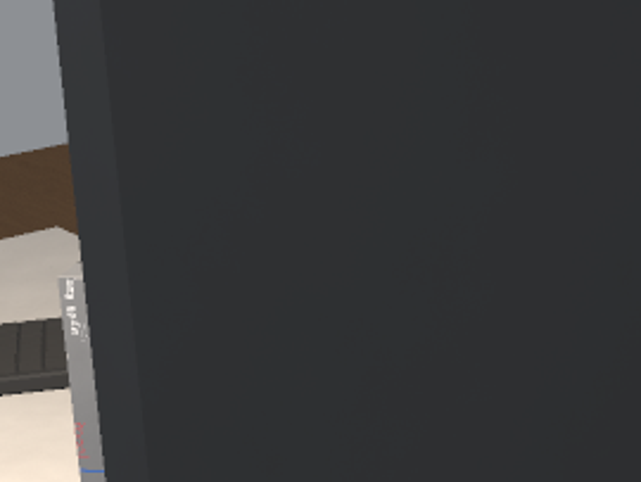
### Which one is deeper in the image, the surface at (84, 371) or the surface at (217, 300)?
The surface at (84, 371)

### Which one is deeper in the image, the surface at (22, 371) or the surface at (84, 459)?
The surface at (22, 371)

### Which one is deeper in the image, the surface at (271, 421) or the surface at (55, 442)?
The surface at (55, 442)

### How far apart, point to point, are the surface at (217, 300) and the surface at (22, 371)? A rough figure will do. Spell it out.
Four feet

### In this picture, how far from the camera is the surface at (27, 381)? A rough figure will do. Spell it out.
Five feet

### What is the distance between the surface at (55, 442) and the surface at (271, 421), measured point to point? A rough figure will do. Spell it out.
Three feet

